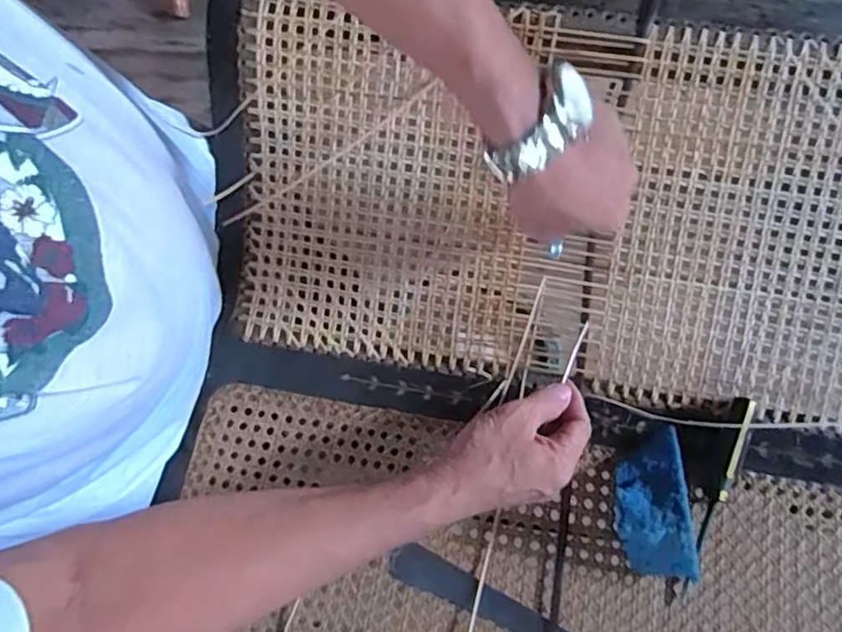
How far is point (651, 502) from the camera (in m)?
0.426
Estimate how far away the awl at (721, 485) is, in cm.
47.6
